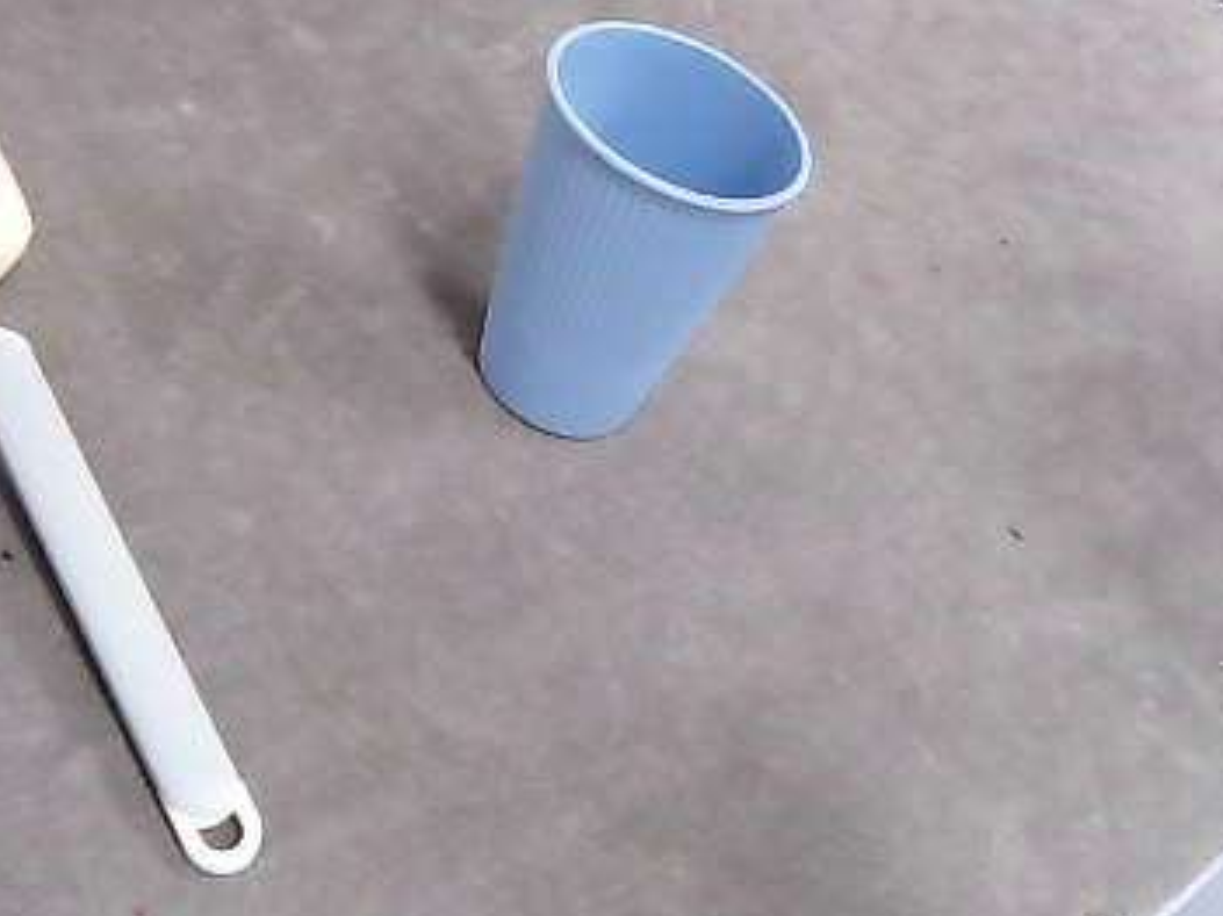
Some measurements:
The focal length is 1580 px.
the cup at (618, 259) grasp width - 68 mm.
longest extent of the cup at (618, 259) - 124 mm.
